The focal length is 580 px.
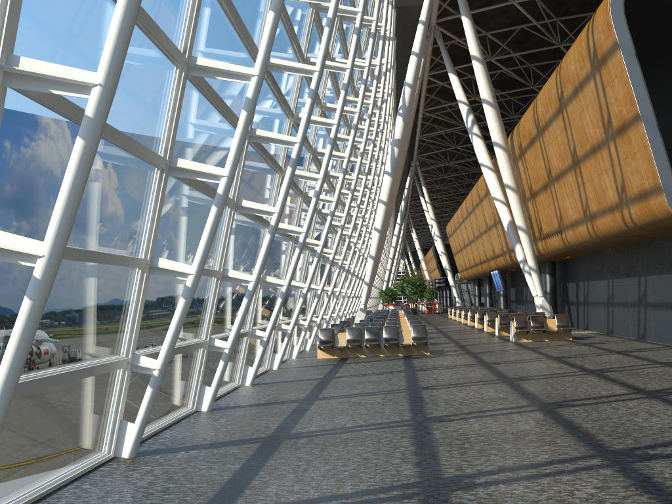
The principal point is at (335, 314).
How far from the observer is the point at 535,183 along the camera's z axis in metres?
21.2

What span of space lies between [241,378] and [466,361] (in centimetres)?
575

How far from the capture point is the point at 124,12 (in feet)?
11.7

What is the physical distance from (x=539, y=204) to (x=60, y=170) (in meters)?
19.7

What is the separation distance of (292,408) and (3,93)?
6250 millimetres

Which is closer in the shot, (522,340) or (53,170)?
(53,170)

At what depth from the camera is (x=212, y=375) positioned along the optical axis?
1005 cm

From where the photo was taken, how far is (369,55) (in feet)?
46.2

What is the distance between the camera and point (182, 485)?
5.39m

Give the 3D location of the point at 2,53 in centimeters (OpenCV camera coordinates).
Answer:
(-212, -166, 368)

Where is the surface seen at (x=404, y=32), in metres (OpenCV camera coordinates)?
(3.21, -13.20, 27.05)

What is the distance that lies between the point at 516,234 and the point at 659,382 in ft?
53.0

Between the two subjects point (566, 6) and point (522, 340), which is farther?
point (566, 6)

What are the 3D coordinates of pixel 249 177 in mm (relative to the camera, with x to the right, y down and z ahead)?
(-1466, -2315, 9755)

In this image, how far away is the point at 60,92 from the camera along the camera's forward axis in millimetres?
3683

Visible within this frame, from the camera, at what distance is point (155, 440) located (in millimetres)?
7332

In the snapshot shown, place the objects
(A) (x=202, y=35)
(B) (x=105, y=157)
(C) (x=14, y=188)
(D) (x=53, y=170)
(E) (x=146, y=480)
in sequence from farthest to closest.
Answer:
(A) (x=202, y=35) → (E) (x=146, y=480) → (B) (x=105, y=157) → (D) (x=53, y=170) → (C) (x=14, y=188)

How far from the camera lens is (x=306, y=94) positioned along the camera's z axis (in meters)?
12.7

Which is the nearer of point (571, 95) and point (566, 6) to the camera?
point (571, 95)

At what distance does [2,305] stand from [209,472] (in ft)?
8.27

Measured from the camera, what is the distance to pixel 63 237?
3.69 meters

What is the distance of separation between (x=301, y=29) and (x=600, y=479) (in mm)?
9680

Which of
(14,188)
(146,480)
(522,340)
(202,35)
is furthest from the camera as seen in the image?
(522,340)
